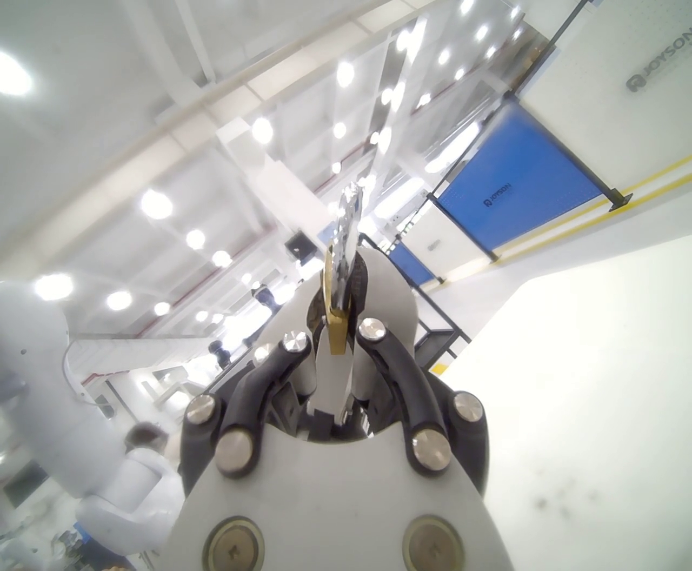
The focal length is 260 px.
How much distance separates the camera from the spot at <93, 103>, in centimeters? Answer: 206.1 centimeters
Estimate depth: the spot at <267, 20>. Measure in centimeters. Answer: 254.4 centimeters
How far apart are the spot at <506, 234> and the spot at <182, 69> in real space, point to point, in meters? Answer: 3.724 meters
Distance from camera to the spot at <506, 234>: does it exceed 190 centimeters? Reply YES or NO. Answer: YES
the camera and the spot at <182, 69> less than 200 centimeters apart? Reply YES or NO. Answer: NO
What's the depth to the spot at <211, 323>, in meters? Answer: 6.062 meters
